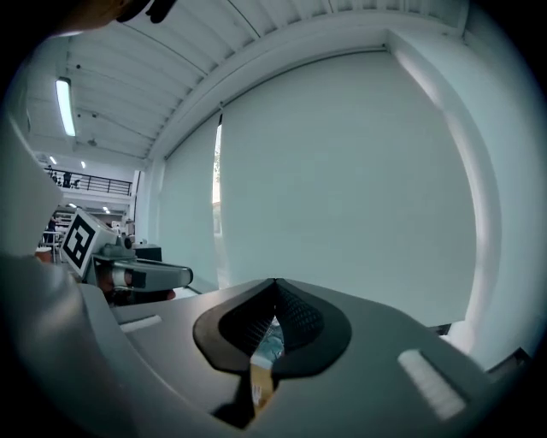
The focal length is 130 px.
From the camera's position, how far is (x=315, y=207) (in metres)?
0.66

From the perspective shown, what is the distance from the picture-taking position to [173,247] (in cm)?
143.7

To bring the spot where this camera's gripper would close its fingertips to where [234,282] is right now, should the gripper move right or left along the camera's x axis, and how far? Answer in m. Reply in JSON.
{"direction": "left", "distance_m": 0.310}

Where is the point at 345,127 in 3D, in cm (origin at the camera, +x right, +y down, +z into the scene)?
(39.4, -49.6, 59.1)

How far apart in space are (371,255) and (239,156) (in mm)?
1077

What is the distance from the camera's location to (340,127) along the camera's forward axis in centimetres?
60.6

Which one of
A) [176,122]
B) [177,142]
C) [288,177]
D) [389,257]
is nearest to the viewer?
[389,257]

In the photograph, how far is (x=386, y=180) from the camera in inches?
19.36

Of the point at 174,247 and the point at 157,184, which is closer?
the point at 174,247

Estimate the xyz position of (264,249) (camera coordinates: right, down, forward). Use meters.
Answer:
(-0.070, 0.211, 0.796)

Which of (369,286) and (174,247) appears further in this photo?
(174,247)

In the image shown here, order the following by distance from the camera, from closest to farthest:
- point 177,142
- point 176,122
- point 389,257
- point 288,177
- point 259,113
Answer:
point 389,257, point 288,177, point 259,113, point 176,122, point 177,142

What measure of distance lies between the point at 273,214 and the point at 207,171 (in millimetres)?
858

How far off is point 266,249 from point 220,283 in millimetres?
591

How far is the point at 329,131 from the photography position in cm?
63.7

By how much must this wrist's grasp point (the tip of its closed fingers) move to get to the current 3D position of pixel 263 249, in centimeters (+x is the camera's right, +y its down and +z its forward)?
(-6.9, 15.9, 69.3)

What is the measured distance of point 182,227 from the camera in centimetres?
131.5

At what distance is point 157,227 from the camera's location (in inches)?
70.74

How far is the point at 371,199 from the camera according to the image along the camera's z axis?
52.9 centimetres

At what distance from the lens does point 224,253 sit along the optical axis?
96.5 cm

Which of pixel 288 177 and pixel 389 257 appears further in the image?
pixel 288 177

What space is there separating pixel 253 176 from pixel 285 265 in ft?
2.04

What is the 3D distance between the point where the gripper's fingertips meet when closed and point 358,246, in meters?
0.60

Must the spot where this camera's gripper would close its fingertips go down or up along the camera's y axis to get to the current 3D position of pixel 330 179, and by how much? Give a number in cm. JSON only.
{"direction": "up", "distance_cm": 24.5}

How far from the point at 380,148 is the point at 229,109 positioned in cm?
140.4

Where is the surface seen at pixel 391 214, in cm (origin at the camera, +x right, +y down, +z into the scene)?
(53.0, -0.7, 47.7)

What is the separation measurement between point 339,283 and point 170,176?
8.033 ft
